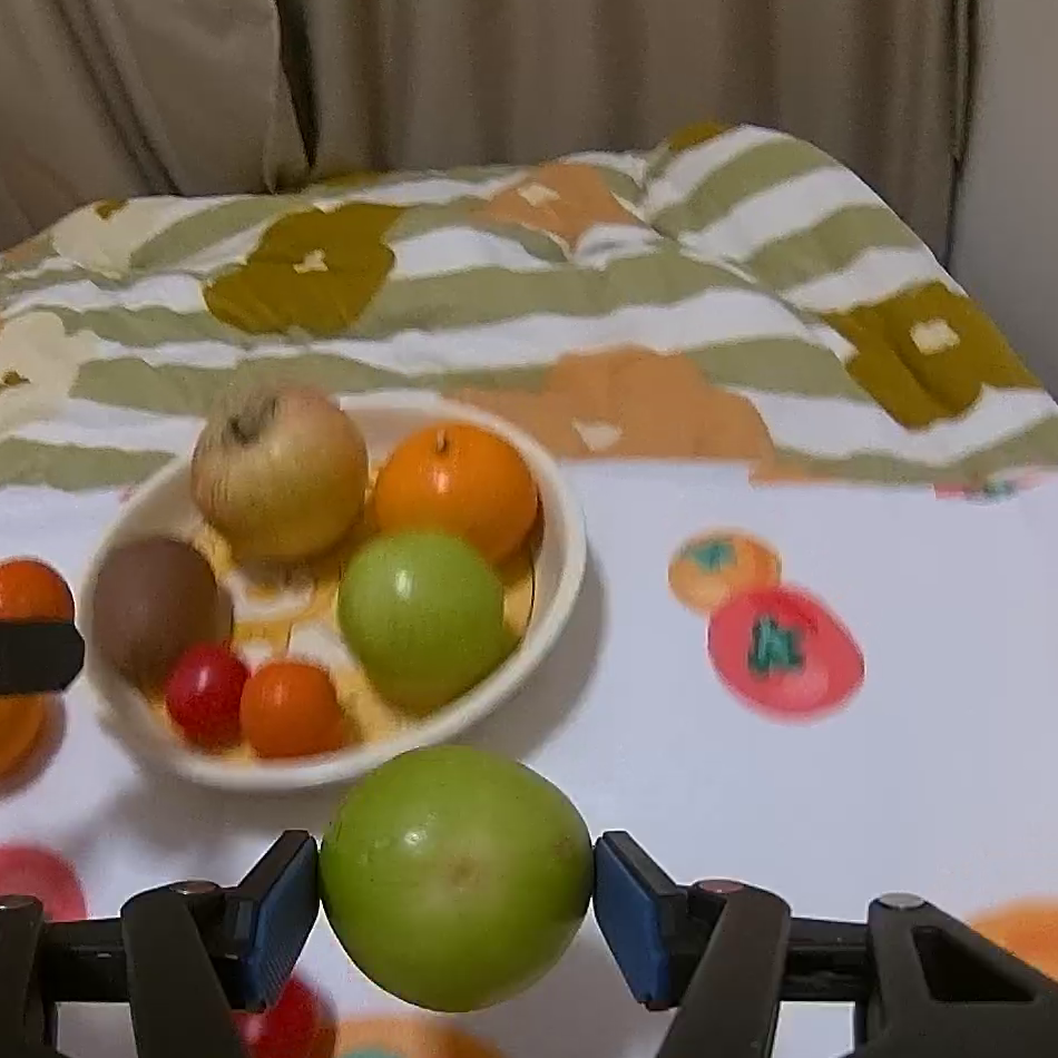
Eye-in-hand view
Question: Looking at the picture, what's the actual width of the green apple located at column 451, row 859 (centimetres)? Roughly is fine.
Answer: 4 cm wide.

Question: Seen from the camera, which is farther off, the red fruit located at column 204, row 687 or the green apple located at column 451, row 859?
Answer: I'd go with the red fruit.

